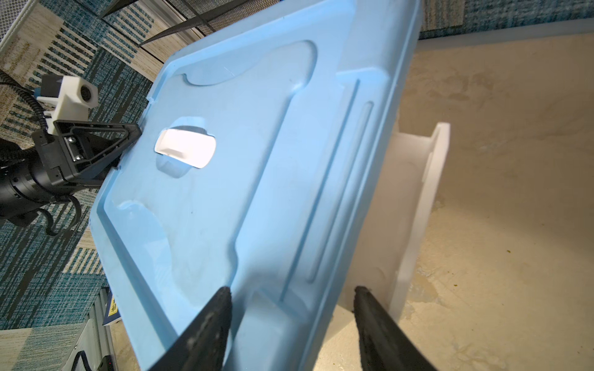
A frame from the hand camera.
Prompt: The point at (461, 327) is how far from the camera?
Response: 0.174 meters

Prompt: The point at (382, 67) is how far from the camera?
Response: 0.091 meters

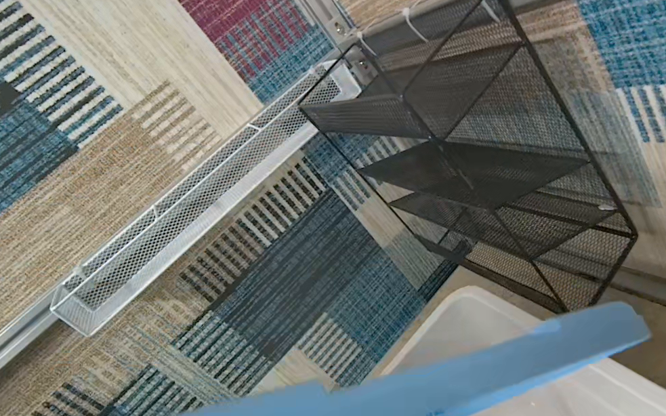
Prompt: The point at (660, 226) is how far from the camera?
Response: 0.438 meters

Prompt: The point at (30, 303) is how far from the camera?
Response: 0.686 meters

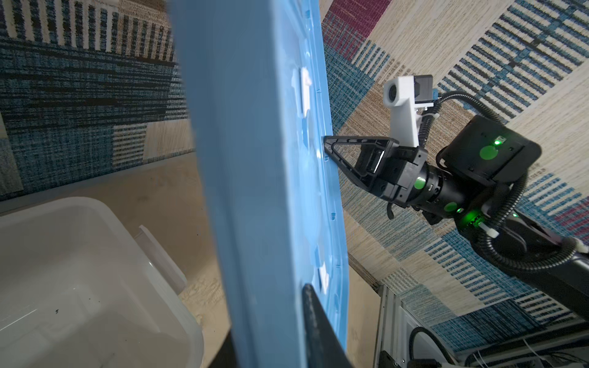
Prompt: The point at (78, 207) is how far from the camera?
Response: 0.243 meters

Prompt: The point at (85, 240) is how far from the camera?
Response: 0.273 meters

